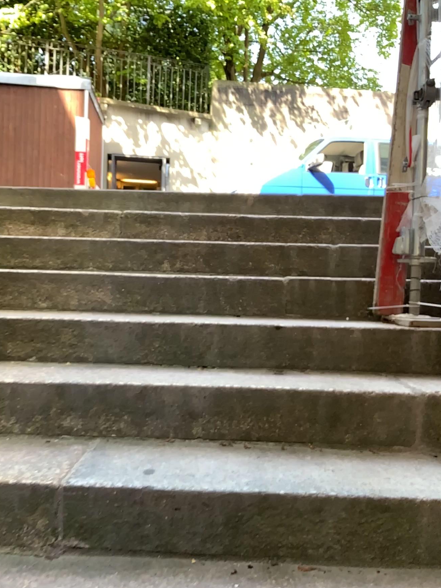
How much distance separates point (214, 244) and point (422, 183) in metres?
1.01

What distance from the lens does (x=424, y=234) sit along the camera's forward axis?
6.59 feet

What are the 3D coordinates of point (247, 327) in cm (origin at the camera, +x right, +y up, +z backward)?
(10, -12, -200)

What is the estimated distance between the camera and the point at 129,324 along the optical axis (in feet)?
6.55

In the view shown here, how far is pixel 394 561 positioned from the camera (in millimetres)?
1295

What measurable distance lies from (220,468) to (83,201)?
1.91 meters

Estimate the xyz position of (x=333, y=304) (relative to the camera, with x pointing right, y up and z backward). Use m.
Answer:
(0.47, -0.05, -2.26)

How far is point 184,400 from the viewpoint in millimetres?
1649

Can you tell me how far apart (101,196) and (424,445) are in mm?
2087

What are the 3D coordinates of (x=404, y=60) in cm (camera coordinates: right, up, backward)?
(71, 91, -210)

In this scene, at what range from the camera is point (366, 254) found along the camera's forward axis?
2.57m

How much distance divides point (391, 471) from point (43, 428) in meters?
1.02

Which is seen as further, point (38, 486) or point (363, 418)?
point (363, 418)

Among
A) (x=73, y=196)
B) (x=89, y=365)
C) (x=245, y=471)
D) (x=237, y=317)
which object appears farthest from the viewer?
(x=73, y=196)

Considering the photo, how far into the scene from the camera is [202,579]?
3.99ft

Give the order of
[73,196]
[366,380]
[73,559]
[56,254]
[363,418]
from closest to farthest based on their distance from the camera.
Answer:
[73,559]
[363,418]
[366,380]
[56,254]
[73,196]

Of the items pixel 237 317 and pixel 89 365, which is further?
pixel 237 317

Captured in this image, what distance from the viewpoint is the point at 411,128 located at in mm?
2092

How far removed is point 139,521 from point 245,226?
1841 mm

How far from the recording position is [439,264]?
2.21m

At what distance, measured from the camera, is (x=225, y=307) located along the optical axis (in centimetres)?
227

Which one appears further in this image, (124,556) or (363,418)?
(363,418)

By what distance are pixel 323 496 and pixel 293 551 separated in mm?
155
